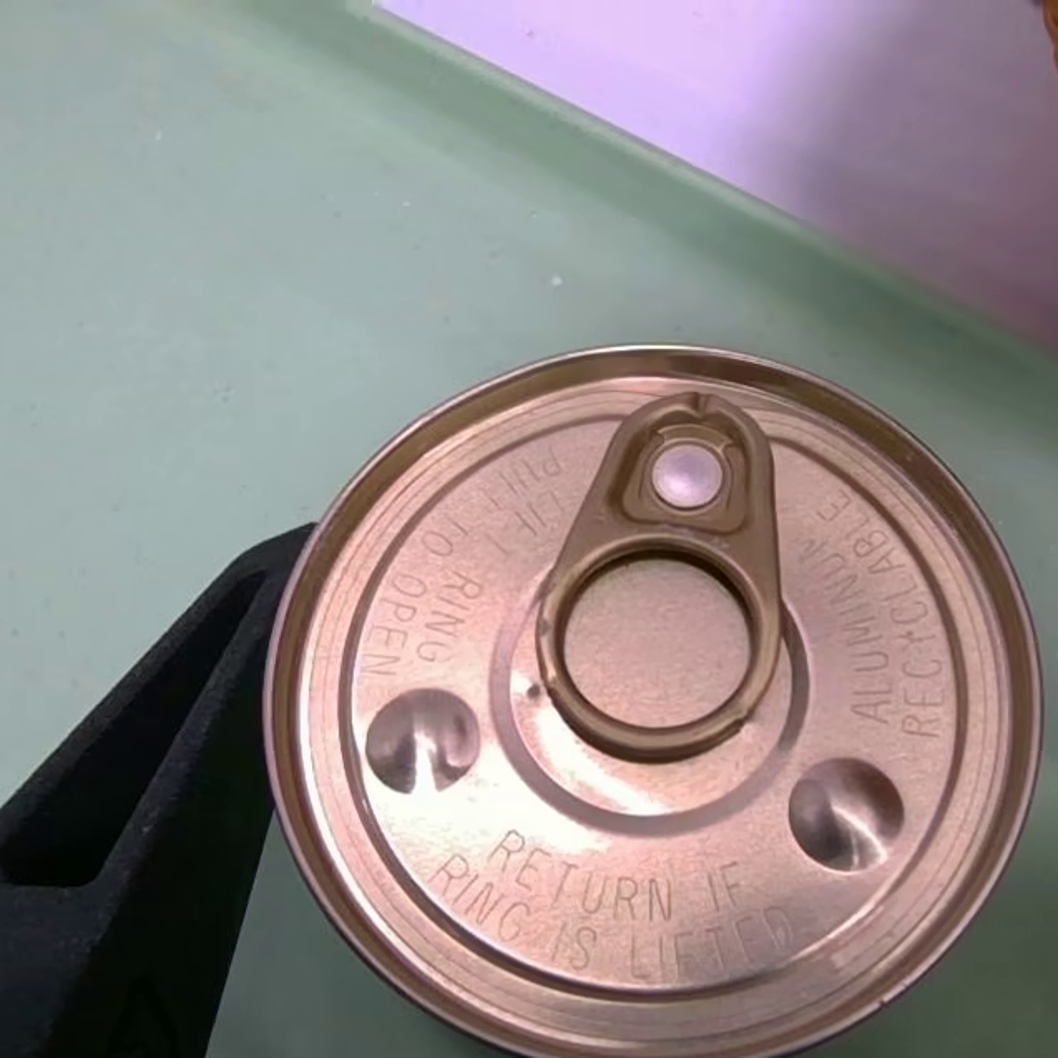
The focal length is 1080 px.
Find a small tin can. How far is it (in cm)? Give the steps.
Location: (656, 695)
Opposite edges: (266, 711), (1040, 711)
Apparent size = 1040 - 266 = 774 px
Real size ≈ 6.6 cm
Distance from the camera = focal length · real size / apparent size = 1080 · 6.6 / 774 = 9.2 cm
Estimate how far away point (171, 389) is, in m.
0.158
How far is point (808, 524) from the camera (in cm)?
9.9
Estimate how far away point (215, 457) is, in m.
0.153
